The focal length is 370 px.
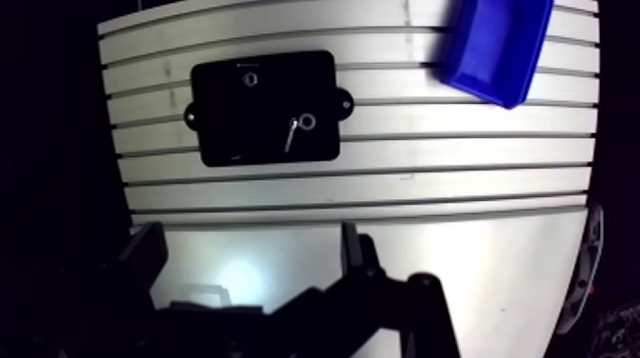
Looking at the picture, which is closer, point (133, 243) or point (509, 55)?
point (133, 243)

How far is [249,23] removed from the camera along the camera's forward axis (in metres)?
0.458

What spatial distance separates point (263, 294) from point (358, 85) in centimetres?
37.0

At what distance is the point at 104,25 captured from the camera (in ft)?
1.516

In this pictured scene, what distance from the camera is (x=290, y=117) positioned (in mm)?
492

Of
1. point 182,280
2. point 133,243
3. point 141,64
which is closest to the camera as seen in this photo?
point 133,243

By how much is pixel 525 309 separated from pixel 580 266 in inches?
5.37

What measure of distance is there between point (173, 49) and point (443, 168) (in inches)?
17.08

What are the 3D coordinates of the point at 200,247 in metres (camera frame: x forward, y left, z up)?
(0.573, 0.189, -0.095)

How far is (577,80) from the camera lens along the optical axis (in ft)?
1.453

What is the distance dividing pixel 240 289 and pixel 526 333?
56.0 centimetres

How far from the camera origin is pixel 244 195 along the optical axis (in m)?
0.547

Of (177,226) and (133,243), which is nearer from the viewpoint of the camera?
(133,243)

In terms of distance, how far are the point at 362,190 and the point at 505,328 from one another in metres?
0.403

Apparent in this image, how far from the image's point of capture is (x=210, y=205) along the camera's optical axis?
55.5 cm

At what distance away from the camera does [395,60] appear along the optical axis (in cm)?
46.3

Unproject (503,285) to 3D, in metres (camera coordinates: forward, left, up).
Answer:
(0.563, -0.327, -0.168)

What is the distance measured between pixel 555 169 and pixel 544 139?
5.9 centimetres

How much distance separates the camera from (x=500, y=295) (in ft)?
1.871

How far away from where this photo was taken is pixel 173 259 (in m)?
0.586

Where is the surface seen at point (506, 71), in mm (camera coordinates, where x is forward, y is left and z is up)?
(443, -266, 164)

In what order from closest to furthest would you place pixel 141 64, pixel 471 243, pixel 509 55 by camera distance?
pixel 509 55
pixel 141 64
pixel 471 243

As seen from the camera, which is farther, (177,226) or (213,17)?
(177,226)
